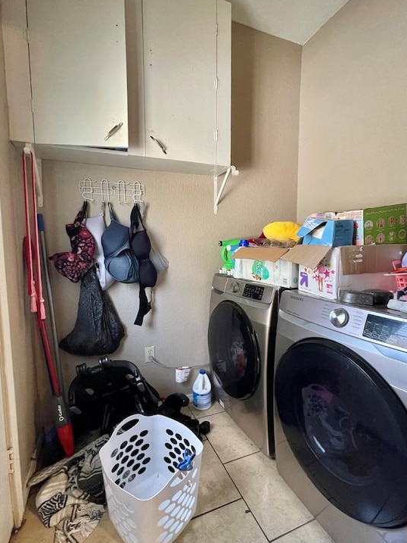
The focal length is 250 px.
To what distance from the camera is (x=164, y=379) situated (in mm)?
1719

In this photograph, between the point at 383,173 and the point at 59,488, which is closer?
the point at 59,488

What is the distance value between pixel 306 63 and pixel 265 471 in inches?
102

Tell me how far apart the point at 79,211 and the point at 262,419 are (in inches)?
57.9

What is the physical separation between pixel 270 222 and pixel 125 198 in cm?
110

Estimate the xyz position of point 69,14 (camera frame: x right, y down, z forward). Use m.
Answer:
(-0.57, -1.10, 1.02)

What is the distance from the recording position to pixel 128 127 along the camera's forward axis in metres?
1.18

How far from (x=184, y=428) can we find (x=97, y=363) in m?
0.71

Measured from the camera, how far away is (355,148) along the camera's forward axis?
5.02 feet

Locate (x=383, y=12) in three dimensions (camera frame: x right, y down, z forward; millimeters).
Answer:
(953, -1372, 1324)

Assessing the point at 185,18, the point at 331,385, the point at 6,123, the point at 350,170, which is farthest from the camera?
the point at 350,170

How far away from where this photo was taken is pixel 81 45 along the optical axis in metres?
1.05

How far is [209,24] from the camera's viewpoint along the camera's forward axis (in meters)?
1.31

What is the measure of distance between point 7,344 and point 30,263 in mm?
386

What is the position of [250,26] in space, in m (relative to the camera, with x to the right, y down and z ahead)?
(0.32, -1.65, 1.65)

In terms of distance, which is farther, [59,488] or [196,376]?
[196,376]

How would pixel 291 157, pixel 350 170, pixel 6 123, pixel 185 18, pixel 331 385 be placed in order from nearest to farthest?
1. pixel 331 385
2. pixel 6 123
3. pixel 185 18
4. pixel 350 170
5. pixel 291 157

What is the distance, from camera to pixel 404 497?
2.20 ft

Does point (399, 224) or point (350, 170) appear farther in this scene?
point (350, 170)

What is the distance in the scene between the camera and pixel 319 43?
169 cm

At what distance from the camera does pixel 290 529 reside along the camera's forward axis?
101 centimetres

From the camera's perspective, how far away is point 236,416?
1.51 meters

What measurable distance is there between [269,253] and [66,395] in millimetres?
1388
